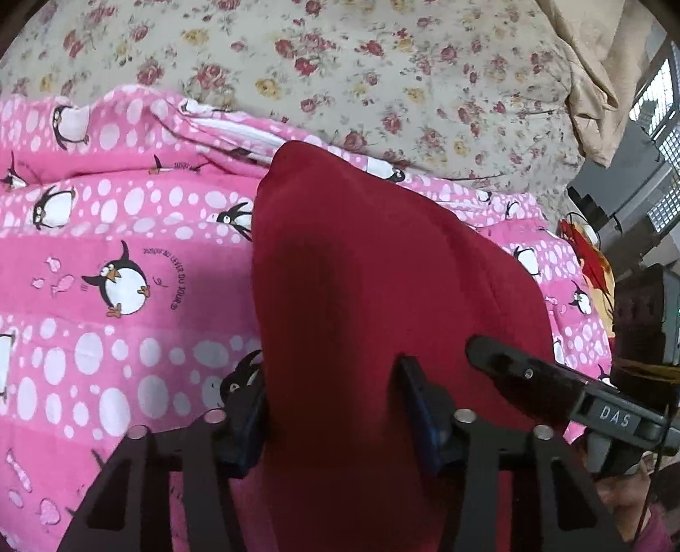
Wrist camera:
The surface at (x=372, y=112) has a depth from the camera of 0.262 m.
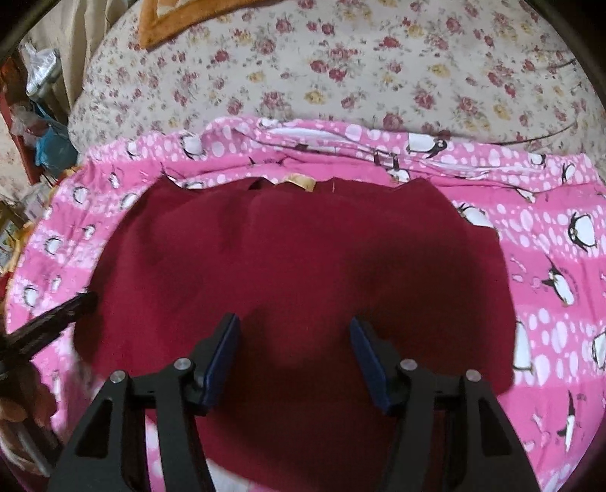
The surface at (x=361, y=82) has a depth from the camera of 0.220 m.
